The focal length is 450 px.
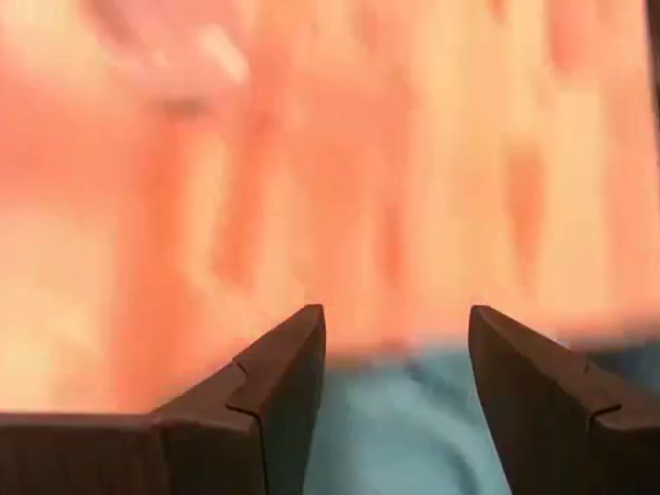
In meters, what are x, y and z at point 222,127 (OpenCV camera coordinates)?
(-0.076, -0.085, 0.323)

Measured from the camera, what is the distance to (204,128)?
0.32m

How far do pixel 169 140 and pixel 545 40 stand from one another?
311 mm

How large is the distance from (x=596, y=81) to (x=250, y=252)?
31.5 cm

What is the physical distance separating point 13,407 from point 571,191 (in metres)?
0.41

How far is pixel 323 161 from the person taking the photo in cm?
32.4

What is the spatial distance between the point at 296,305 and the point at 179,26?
0.22 meters

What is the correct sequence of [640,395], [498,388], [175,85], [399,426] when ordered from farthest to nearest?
[175,85] > [399,426] > [498,388] > [640,395]

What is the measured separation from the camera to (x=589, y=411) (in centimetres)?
5.8

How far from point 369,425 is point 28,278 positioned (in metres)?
0.23

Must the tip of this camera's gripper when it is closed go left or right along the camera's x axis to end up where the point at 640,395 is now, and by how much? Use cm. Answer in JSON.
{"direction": "right", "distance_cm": 2.8}

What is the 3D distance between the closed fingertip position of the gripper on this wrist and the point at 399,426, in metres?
0.20

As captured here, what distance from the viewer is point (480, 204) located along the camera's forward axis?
328mm

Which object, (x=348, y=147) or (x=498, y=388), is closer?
(x=498, y=388)

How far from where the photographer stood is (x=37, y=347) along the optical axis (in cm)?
28.3

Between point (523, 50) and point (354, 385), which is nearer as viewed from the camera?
point (354, 385)

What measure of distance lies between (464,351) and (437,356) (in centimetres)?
1.9

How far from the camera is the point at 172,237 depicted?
30.4 cm

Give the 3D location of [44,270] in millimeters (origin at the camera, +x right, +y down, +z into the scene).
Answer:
(-180, 14, 293)

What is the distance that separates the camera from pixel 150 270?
0.30 metres

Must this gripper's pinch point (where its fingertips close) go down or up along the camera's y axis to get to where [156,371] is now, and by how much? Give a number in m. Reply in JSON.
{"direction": "down", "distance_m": 0.058}

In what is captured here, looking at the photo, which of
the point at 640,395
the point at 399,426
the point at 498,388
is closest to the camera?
the point at 640,395

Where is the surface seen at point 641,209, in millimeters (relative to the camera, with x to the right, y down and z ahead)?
(250, -30, 337)

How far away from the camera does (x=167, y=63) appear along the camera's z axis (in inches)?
12.96

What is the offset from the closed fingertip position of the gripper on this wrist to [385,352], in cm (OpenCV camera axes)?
(2.0, 5.1, 18.9)

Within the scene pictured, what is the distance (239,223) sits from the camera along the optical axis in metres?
0.31
